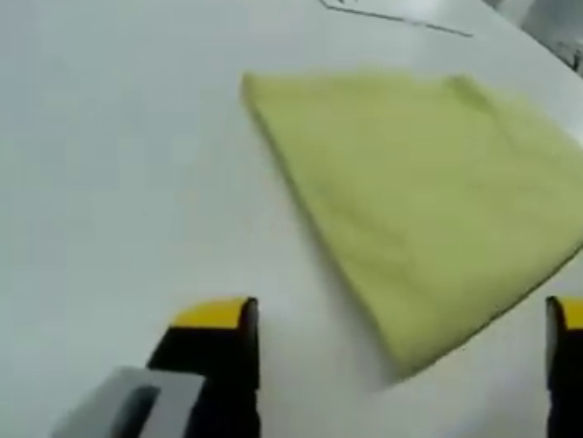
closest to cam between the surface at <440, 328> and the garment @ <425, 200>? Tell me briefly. Should be the surface at <440, 328>.
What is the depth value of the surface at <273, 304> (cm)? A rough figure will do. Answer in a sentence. The depth is 15 cm.
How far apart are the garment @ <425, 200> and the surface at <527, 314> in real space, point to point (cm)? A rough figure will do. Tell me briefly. Just about 10 cm.
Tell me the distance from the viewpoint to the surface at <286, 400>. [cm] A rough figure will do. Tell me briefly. Around 13 cm.
